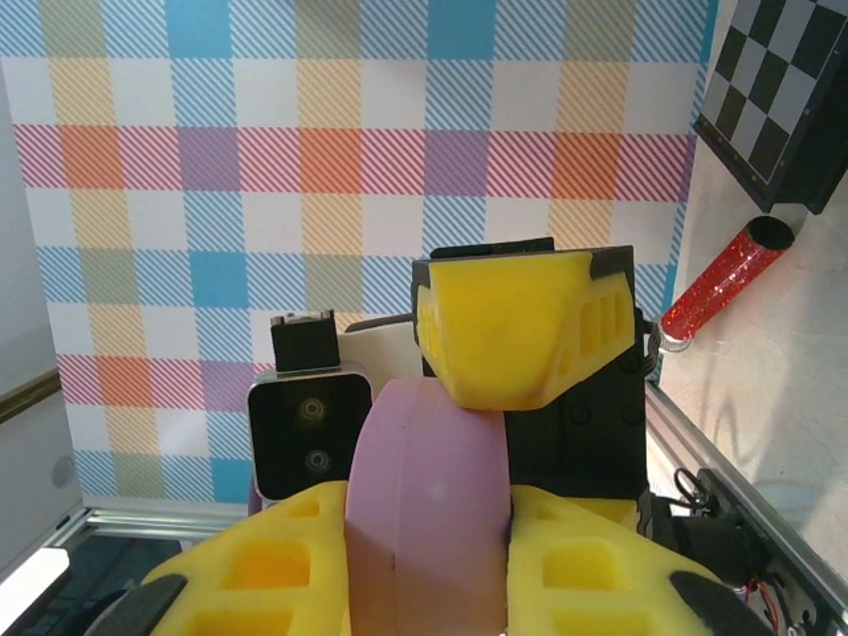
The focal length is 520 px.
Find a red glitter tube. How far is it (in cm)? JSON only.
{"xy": [726, 281], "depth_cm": 50.2}
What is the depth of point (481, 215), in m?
0.730
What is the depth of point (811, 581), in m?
0.411
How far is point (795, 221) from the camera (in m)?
0.443
